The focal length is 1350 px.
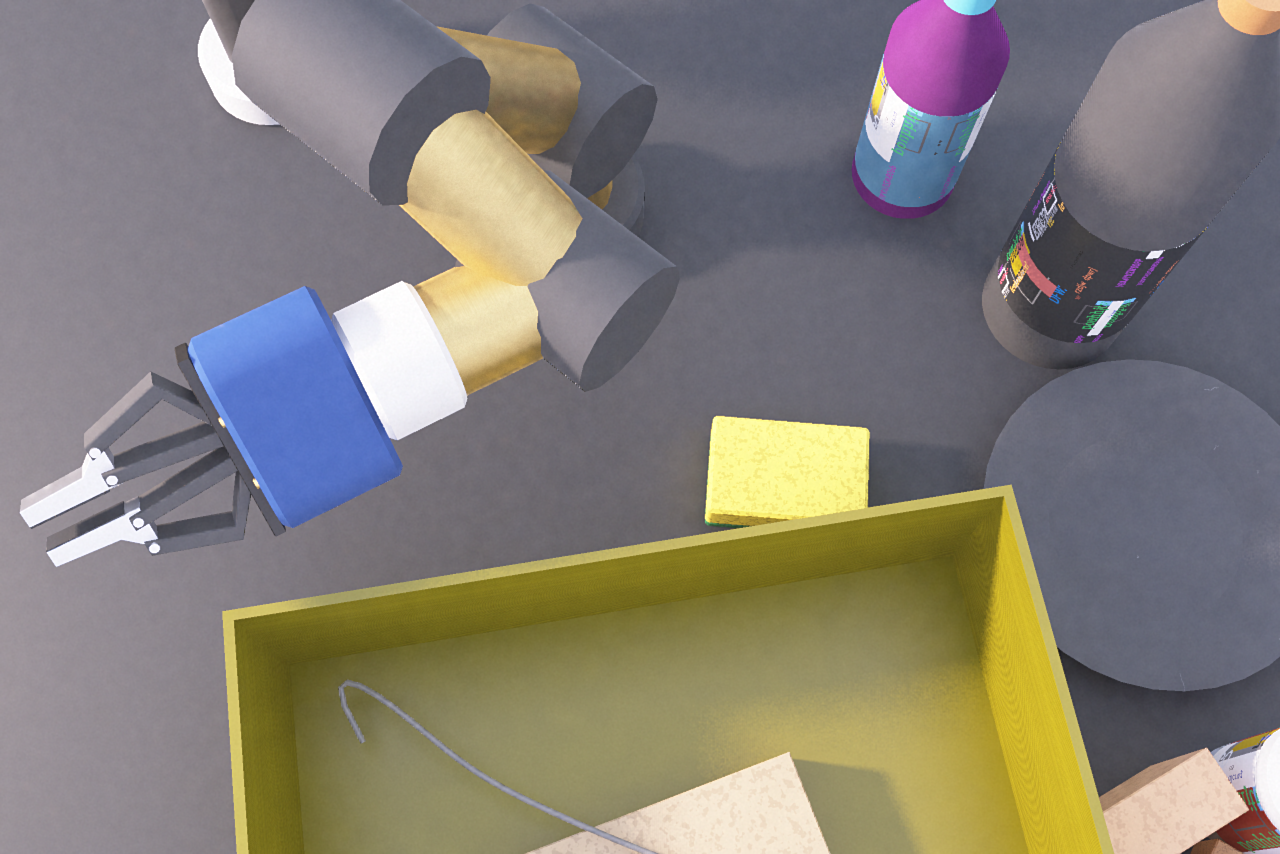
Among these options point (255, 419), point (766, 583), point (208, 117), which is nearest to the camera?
point (255, 419)

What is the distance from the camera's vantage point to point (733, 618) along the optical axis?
78.0 cm

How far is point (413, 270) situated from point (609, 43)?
0.702 feet

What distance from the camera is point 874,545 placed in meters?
0.737

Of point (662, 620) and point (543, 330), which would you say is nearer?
point (543, 330)

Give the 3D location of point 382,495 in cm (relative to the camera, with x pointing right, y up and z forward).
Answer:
(-15.4, -4.1, 80.8)

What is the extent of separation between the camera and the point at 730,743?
755 millimetres

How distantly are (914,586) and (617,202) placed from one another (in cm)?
29.6

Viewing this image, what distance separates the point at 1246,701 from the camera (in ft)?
2.521

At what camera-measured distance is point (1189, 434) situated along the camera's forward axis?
2.683 feet

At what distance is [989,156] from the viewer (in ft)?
2.934

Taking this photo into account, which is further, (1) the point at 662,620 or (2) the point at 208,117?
(2) the point at 208,117

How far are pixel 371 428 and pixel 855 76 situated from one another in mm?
463

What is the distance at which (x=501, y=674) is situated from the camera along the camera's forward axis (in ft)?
2.518

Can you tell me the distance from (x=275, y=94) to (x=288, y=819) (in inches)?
14.76

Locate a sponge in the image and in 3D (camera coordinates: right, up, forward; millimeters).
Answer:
(783, 471), at (84, -26, 784)

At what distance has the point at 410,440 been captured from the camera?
82.0 centimetres

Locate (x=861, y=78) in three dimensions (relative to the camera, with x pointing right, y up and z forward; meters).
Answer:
(0.151, 0.237, 0.915)
